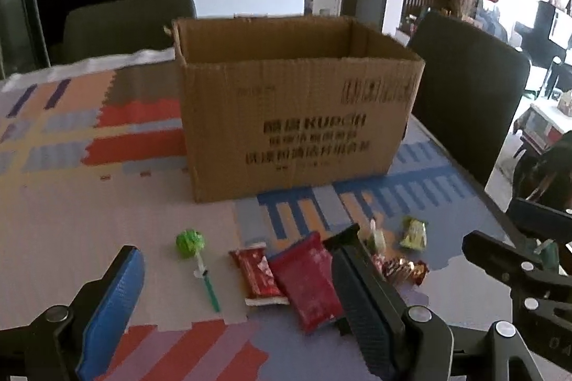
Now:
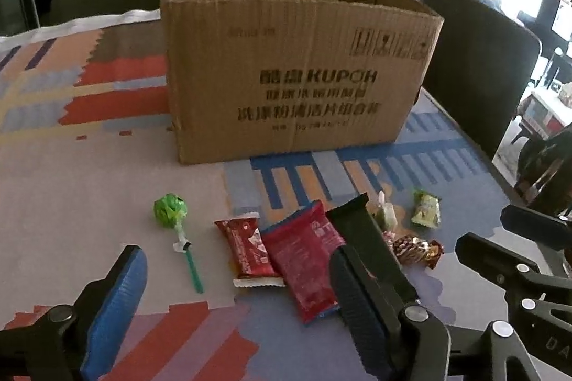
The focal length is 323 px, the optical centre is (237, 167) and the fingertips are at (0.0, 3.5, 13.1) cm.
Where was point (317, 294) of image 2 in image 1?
[317, 310]
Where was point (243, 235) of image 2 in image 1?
[252, 262]
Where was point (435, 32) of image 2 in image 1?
[417, 76]
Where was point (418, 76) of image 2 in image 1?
[404, 114]
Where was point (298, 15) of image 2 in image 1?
[294, 74]
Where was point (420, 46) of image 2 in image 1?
[404, 89]
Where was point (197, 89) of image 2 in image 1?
[209, 139]
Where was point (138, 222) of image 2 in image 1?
[162, 254]
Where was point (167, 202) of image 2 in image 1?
[188, 236]
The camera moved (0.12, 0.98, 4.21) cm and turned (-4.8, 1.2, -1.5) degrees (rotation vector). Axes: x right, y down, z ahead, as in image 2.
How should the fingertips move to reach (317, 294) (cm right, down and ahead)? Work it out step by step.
Same point in image 1: (317, 310)
Lens distortion: too large to triangulate
Estimated depth ≈ 19.0 cm
Right of the camera ≈ 5.1 cm
Down from the camera ≈ 8.2 cm
Offset = (right, down, depth) - fingertips = (5.1, 8.2, 19.0) - (0.0, 3.5, 13.1) = (5.1, 4.7, 5.9) cm
If I closed now, would that point be between the fingertips? no
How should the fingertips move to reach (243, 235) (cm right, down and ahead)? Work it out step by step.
Same point in image 1: (252, 262)
Lens distortion: small
Without the rotation = (252, 262) rotated by (4.8, -1.2, 1.5) degrees = (243, 233)
Parallax in y = 233 - 235 = -2 px, too small to triangulate
Estimated depth ≈ 21.8 cm
Right of the camera = (x - centre x) × depth / focal length = (243 - 237) × 21.8 / 323 = 0.4 cm
Down from the camera = (y - centre y) × depth / focal length = (235 - 167) × 21.8 / 323 = 4.6 cm
Offset = (right, down, depth) - fingertips = (0.4, 4.6, 21.8) - (0.0, 3.5, 13.1) = (0.4, 1.1, 8.7) cm
If I closed now, would that point be between the fingertips? no
